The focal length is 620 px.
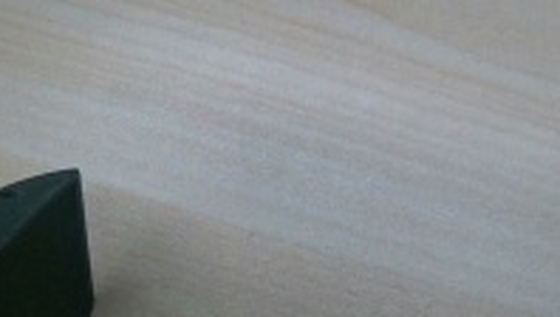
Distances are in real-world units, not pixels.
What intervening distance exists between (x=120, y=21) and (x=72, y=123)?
20 mm

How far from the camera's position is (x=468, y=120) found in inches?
3.58

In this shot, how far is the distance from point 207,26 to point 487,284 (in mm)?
59

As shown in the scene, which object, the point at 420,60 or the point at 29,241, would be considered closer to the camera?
the point at 29,241

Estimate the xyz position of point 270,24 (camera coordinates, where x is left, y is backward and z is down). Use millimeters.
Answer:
(1, -102, -22)

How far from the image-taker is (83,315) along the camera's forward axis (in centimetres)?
7.5

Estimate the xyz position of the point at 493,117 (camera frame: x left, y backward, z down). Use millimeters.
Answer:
(-32, -91, -6)

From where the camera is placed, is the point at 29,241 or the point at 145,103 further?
the point at 145,103

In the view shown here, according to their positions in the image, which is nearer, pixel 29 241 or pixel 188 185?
pixel 29 241

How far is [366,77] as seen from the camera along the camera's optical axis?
0.096 m

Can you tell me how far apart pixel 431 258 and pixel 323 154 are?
0.84 inches

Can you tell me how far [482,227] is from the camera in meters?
0.083

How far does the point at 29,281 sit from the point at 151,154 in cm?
3.2

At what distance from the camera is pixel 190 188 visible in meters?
0.087

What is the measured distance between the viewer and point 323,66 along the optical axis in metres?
0.097

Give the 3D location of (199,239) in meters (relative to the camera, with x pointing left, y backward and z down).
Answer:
(0.011, -0.084, 0.011)

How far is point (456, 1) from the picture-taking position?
10.2cm

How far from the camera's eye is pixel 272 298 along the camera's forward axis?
79 mm

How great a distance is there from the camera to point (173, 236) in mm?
84

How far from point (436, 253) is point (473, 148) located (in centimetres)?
1.8
